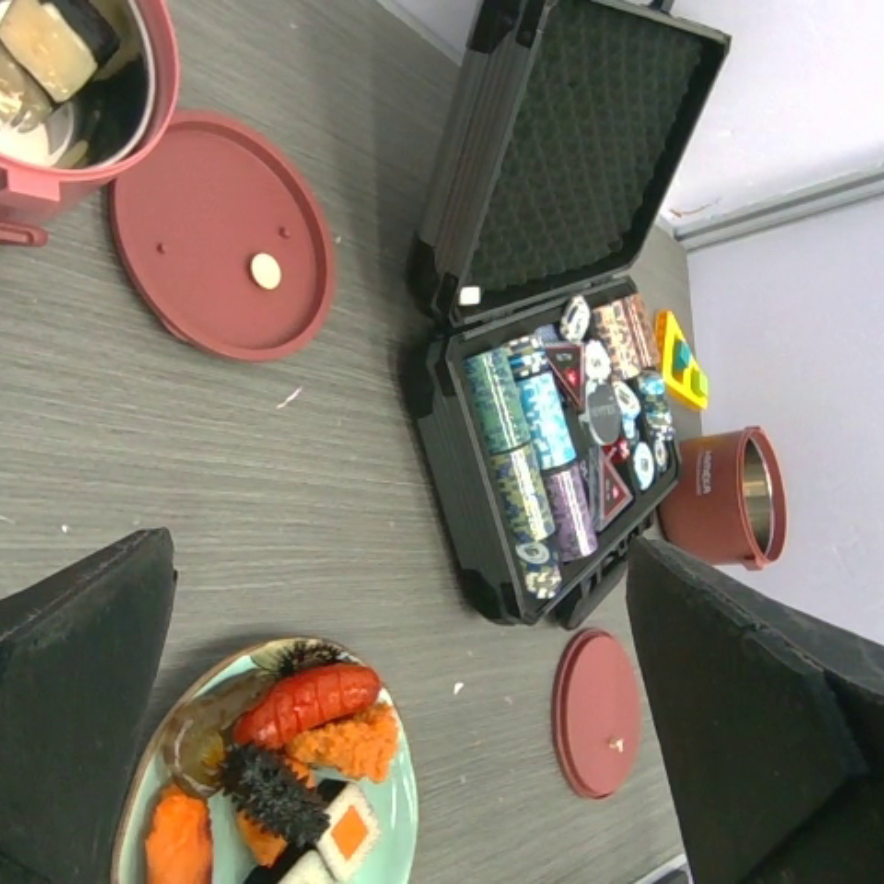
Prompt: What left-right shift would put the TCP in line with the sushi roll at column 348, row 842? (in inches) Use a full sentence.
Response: The arm's lateral step to align the jaws with the sushi roll at column 348, row 842 is 1.2 in to the left.

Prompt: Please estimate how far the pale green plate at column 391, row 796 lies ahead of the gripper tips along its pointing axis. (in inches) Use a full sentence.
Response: The fingertips would draw even with the pale green plate at column 391, row 796 after a forward move of 2.4 in.

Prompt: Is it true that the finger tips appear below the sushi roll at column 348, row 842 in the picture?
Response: No.

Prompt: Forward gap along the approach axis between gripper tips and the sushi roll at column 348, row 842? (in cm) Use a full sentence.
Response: Counting only the direction the gripper points, the sushi roll at column 348, row 842 is ahead of the jaw tips by 3.0 cm.

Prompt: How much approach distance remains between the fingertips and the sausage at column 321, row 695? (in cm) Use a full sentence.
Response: To be level with the sausage at column 321, row 695, the gripper must still advance 8.7 cm.

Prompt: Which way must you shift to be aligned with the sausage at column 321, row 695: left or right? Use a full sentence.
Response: To line up with the sausage at column 321, row 695, the gripper must shift left.

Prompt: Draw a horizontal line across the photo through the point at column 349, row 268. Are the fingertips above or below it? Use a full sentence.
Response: In the photo, the fingertips are below the point at column 349, row 268.

